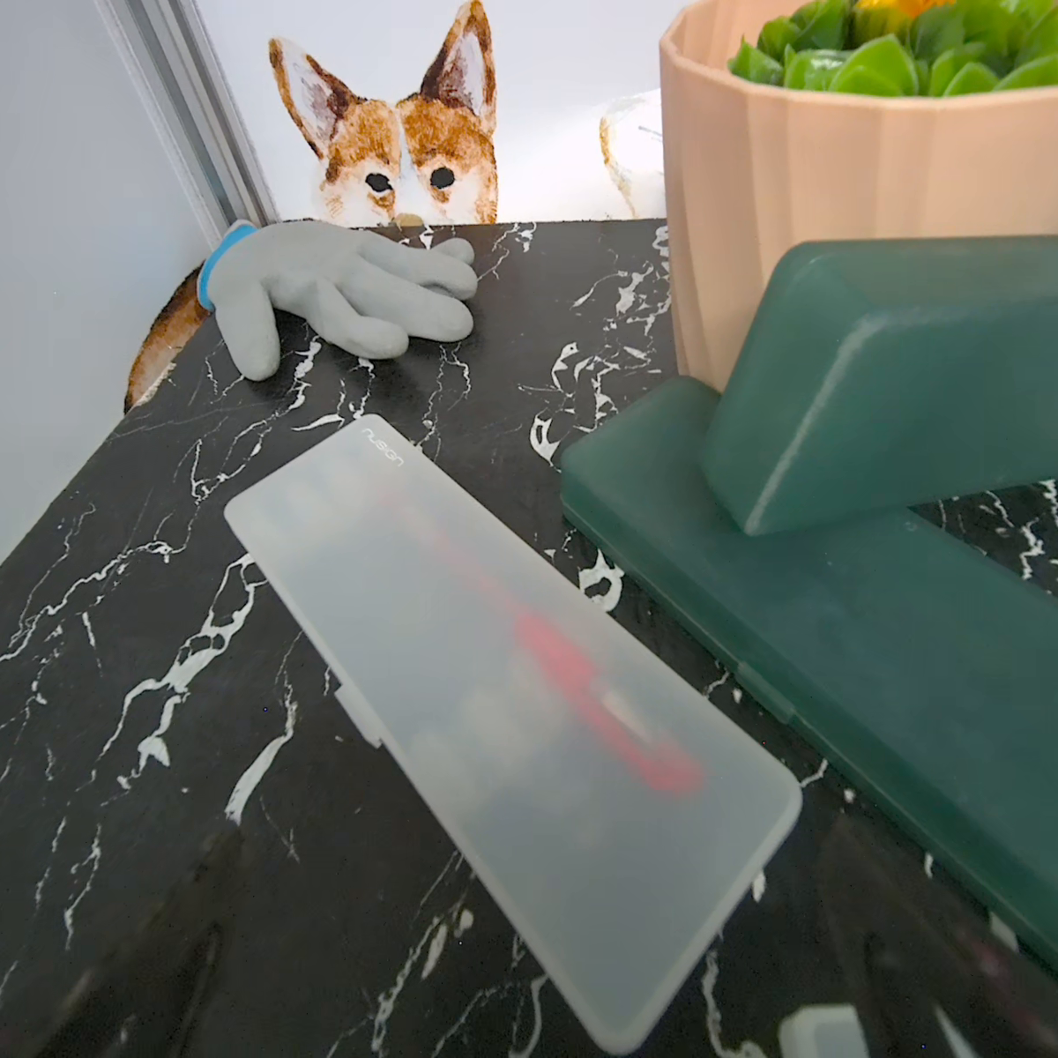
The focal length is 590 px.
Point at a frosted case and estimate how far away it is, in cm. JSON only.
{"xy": [510, 717], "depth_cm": 15.9}
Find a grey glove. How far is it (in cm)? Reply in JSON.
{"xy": [347, 294], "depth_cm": 31.0}
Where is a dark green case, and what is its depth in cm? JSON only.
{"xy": [996, 735], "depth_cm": 13.8}
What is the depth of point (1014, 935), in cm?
13.2
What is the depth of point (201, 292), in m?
0.381
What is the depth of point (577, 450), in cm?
21.2
